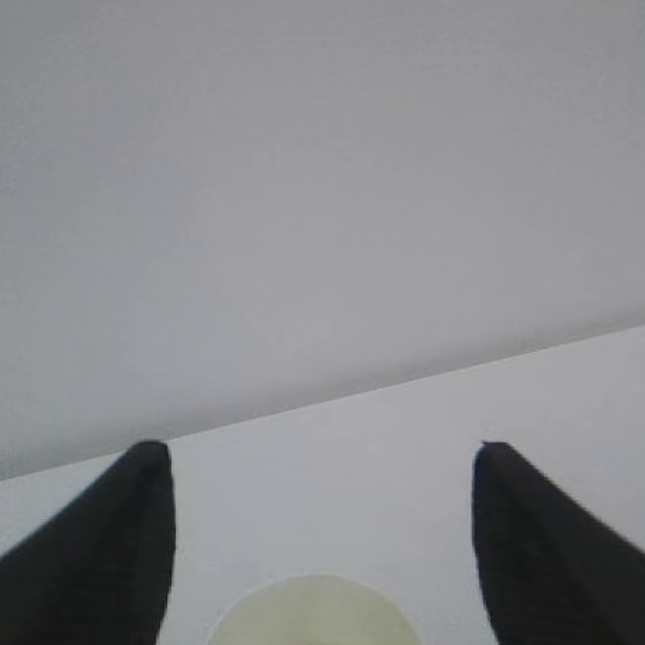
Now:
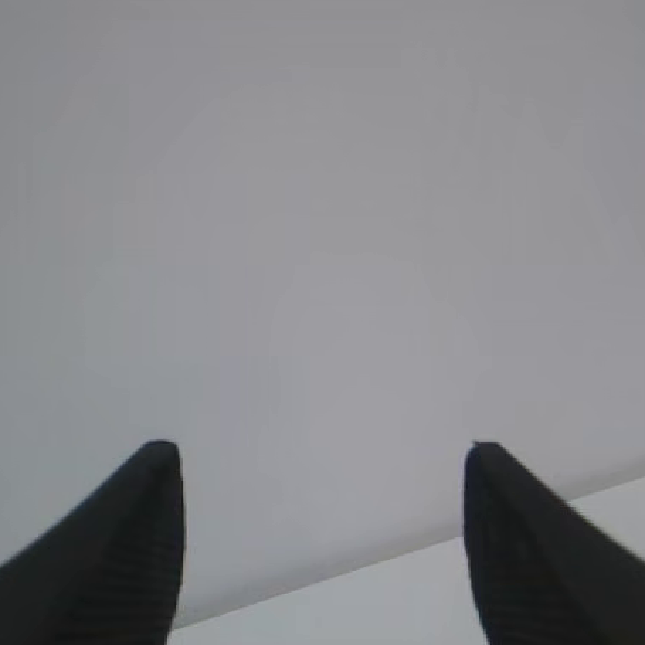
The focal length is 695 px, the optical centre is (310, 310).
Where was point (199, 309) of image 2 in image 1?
[69, 51]
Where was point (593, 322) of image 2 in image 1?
[556, 147]
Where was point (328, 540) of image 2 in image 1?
[224, 384]
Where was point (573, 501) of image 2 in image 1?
[505, 359]
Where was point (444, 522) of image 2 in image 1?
[360, 374]
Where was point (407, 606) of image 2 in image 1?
[311, 454]
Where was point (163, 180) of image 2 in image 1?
out of view
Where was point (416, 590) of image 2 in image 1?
[322, 439]
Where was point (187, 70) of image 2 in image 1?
out of view
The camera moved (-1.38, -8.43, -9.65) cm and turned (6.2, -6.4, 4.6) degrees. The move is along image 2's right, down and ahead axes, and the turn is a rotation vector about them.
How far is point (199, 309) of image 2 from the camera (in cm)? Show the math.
In image 1: (69, 51)
Lens distortion: small
Without the rotation = (69, 51) rotated by (-6.2, 6.4, -4.6) degrees = (144, 156)
Disparity in y = 156 - 309 = -153 px
Pixels from centre = 156 - 310 = -154 px
Depth = (focal length * move down - pixels from centre * move ahead) / disparity = (695 * (-8.43) - (-154) * (-9.65)) / (-153) = (-5858.85 - 1486.1) / (-153) = -7344.95 / (-153) = 48.0 cm
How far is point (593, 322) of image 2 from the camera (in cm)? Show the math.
In image 1: (556, 147)
Lens distortion: small
Without the rotation = (556, 147) rotated by (-6.2, 6.4, -4.6) degrees = (629, 196)
Disparity in y = 196 - 322 = -126 px
Pixels from centre = 196 - 310 = -114 px
Depth = (focal length * move down - pixels from centre * move ahead) / disparity = (695 * (-8.43) - (-114) * (-9.65)) / (-126) = (-5858.85 - 1100.1) / (-126) = -6958.95 / (-126) = 55.2 cm
